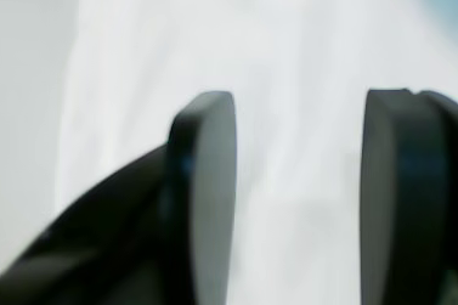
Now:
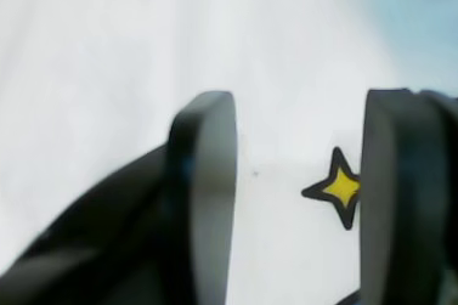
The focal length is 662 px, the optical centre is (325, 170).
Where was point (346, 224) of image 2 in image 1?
hidden
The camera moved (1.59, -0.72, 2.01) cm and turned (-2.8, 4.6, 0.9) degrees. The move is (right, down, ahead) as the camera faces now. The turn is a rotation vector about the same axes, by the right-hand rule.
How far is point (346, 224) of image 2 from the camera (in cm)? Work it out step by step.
Same point in image 1: hidden, so can't triangulate
Estimated depth ≈ 18.0 cm
